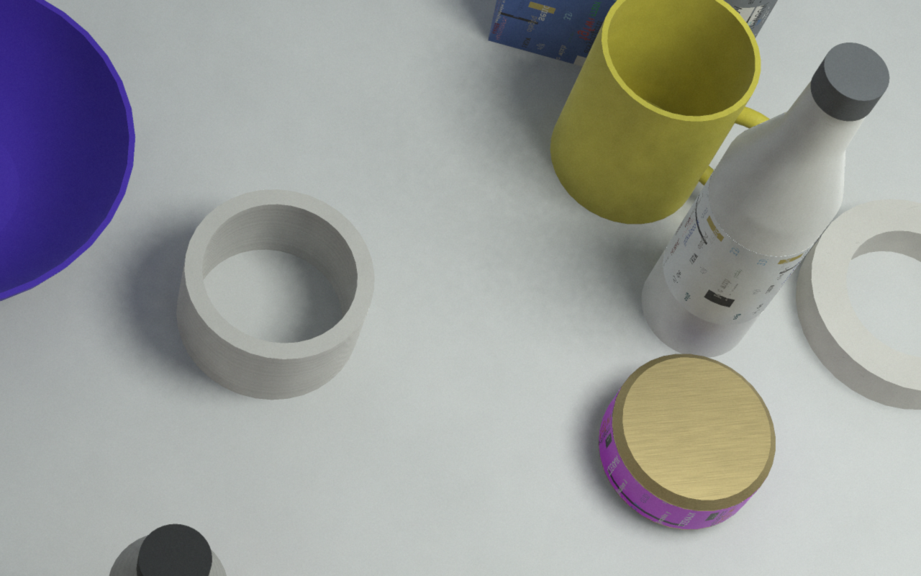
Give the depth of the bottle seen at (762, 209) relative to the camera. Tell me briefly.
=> The bottle seen at (762, 209) is at a depth of 37.0 inches.
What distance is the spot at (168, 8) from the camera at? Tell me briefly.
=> The spot at (168, 8) is at a depth of 43.2 inches.
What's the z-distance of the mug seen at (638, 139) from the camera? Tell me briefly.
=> Along the camera's viewing axis, the mug seen at (638, 139) is 40.3 inches out.
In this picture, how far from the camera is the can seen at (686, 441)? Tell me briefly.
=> Relative to the camera, the can seen at (686, 441) sits at a depth of 39.5 inches.
